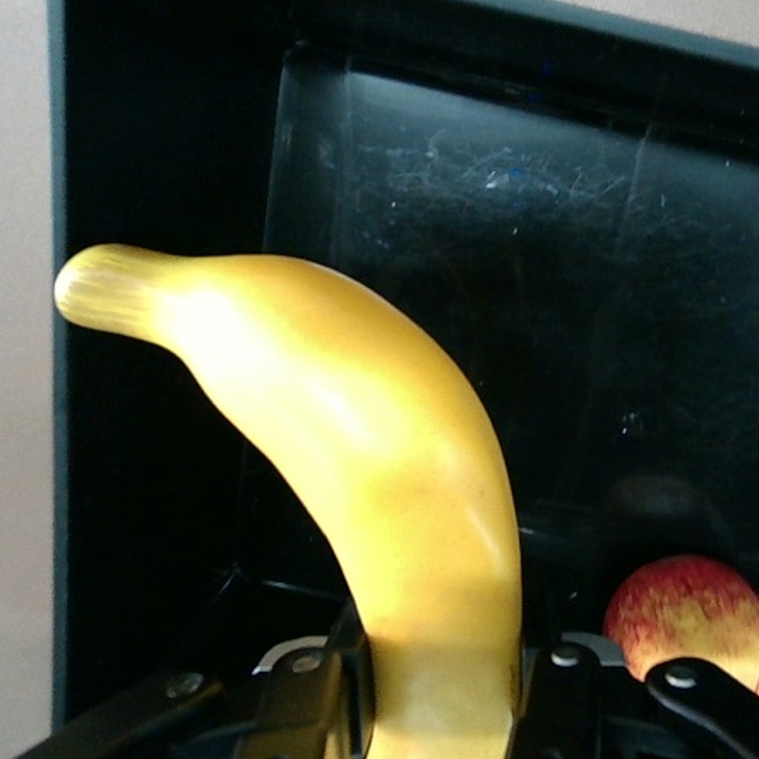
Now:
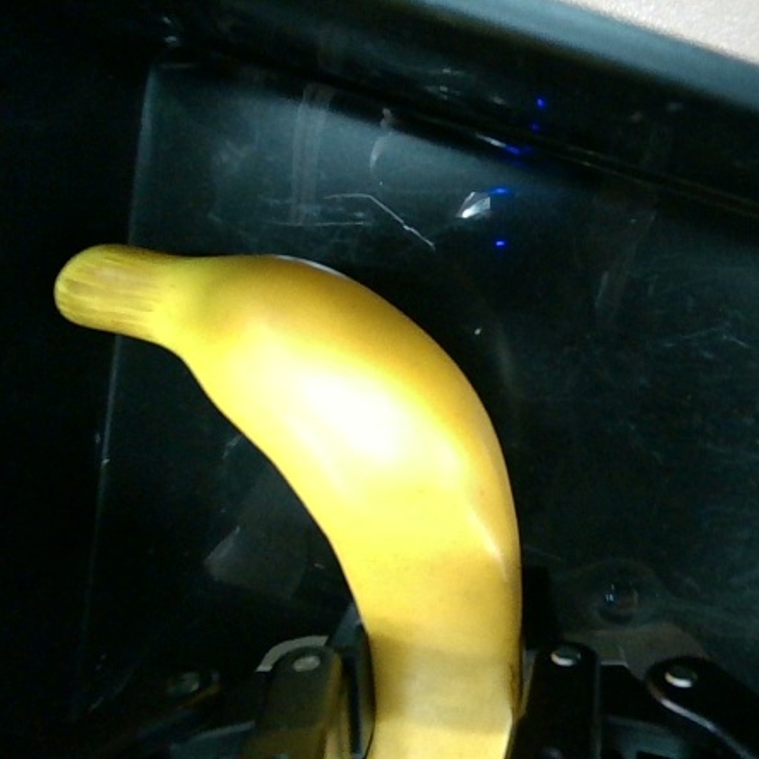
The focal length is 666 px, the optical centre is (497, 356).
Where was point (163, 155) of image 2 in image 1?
[286, 141]
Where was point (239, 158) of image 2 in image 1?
[340, 137]
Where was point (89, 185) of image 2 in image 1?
[245, 166]
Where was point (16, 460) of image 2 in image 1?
hidden
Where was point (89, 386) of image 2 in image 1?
hidden
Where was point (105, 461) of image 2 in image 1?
hidden
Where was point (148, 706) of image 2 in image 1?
on the gripper
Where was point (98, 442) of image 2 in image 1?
hidden
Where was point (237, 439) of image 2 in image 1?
hidden
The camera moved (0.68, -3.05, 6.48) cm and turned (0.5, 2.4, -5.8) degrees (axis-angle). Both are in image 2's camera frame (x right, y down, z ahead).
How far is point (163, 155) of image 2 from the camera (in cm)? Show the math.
In image 1: (286, 141)
Lens distortion: small
Without the rotation = (286, 141) rotated by (-0.5, -2.4, 5.8) degrees = (279, 123)
Shift in x = 279 - 163 = 116 px
Pixels from centre = 279 - 497 = -218 px
Depth = (focal length × move right - pixels from centre × move ahead) / shift = (666 × 0.68 - (-218) × 6.48) / 116 = (452.88 - (-1412.64)) / 116 = 1865.52 / 116 = 16.1 cm
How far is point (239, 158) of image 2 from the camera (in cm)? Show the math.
In image 1: (340, 137)
Lens distortion: small
Without the rotation = (340, 137) rotated by (-0.5, -2.4, 5.8) degrees = (334, 125)
Shift in x = 334 - 239 = 95 px
Pixels from centre = 334 - 497 = -163 px
Depth = (focal length × move right - pixels from centre × move ahead) / shift = (666 × 0.68 - (-163) × 6.48) / 95 = (452.88 - (-1056.24)) / 95 = 1509.12 / 95 = 15.9 cm
